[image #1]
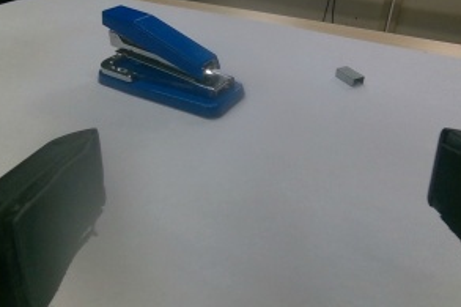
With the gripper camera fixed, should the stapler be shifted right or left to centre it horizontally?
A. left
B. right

B

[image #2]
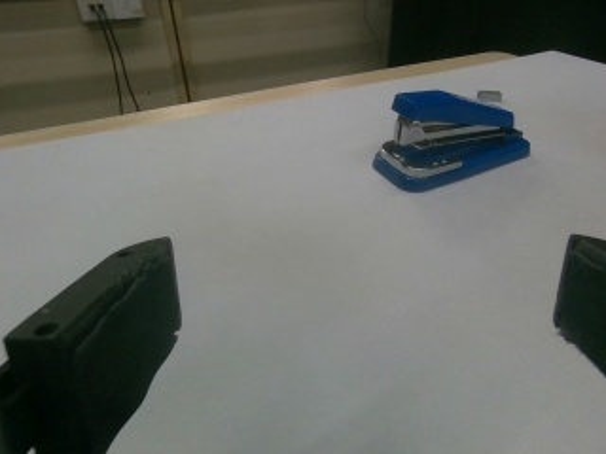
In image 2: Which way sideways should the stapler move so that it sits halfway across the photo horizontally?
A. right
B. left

B

